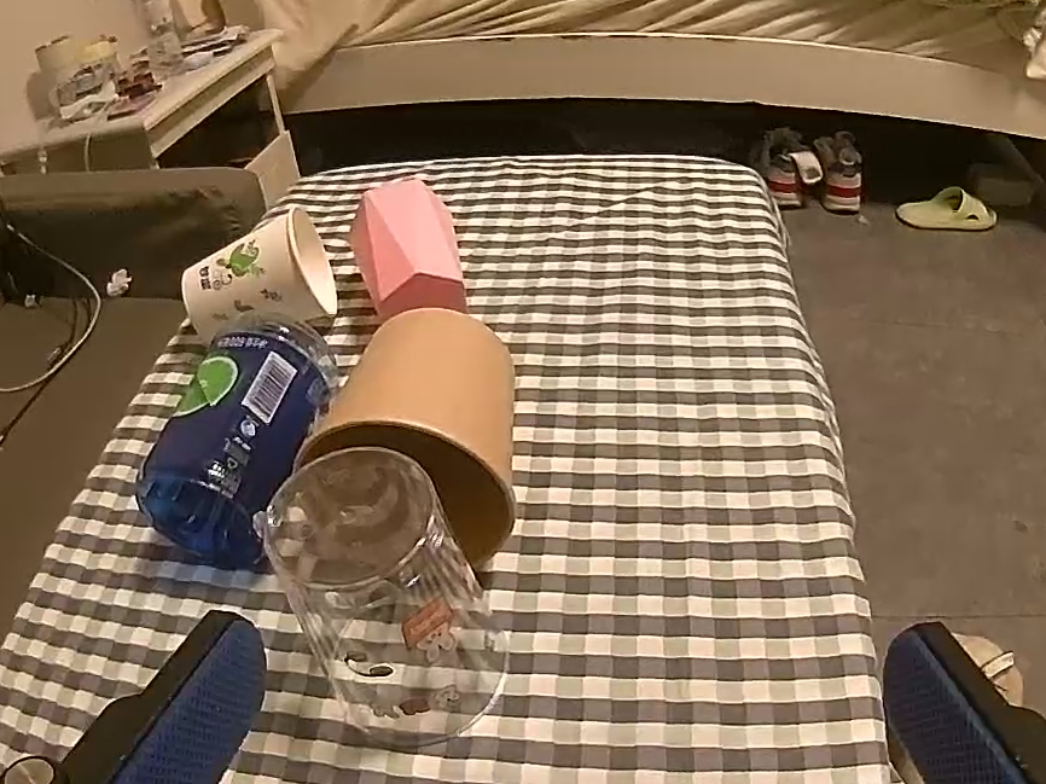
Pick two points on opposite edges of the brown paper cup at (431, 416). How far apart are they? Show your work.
Real size: about 7.2 cm
Edge pixels: (351, 370), (510, 463)
Apparent size = sqrt((510 - 351)^2 + (463 - 370)^2) = 184 px
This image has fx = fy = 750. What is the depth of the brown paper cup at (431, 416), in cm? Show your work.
Depth = focal length * real size / apparent size = 750 * 7.2 / 184 = 29.3 cm
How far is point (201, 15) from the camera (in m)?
1.304
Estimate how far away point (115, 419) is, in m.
0.681
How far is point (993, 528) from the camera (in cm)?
89.2
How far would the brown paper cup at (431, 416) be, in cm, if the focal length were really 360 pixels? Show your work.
Depth = focal length * real size / apparent size = 360 * 7.2 / 184 = 14.1 cm
